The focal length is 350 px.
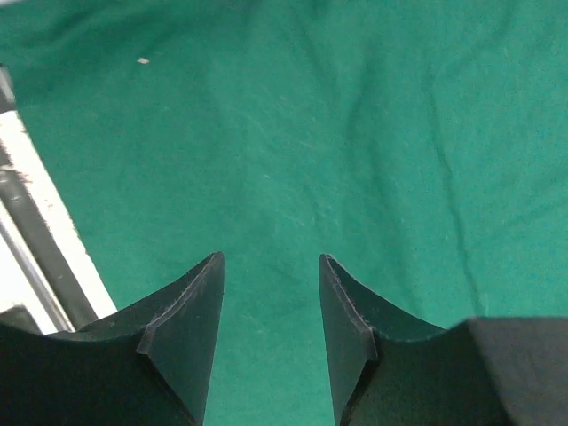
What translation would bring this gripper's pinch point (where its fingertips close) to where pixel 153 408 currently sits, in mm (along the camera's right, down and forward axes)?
(-21, 21, -77)

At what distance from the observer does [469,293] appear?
30.0cm

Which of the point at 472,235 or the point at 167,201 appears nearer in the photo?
the point at 167,201

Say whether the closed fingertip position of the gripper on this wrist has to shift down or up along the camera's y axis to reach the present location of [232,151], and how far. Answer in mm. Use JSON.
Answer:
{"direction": "up", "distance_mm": 68}

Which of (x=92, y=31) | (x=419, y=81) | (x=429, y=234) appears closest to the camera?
(x=92, y=31)

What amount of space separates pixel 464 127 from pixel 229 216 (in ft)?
0.658

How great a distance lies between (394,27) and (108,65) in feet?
0.690

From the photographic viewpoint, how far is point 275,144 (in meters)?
0.263

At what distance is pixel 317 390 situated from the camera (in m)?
0.298

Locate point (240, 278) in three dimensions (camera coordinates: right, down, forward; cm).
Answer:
(-3.6, 4.8, 27.6)

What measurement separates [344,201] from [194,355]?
196mm

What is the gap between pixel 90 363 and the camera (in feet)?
0.161

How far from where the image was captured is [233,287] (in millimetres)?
276

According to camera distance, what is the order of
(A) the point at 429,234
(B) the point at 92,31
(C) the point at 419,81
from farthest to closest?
1. (A) the point at 429,234
2. (C) the point at 419,81
3. (B) the point at 92,31

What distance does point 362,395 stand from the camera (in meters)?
0.069

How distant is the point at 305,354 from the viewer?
0.957 feet

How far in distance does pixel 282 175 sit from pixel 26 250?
0.199 meters

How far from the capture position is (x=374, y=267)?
287 millimetres

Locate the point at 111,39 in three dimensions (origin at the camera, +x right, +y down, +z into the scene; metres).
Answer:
(-0.123, -0.125, 0.241)

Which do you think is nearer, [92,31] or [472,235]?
[92,31]

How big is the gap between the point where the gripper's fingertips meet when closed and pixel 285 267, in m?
0.131

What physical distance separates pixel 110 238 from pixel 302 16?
0.711 ft

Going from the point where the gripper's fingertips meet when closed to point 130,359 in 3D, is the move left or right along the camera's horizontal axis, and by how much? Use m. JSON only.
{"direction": "left", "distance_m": 0.021}

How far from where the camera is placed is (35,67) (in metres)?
0.238

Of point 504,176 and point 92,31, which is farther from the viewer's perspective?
point 504,176

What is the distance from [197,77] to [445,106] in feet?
0.630

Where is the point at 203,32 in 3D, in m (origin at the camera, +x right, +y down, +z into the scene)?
(-0.059, -0.132, 0.246)
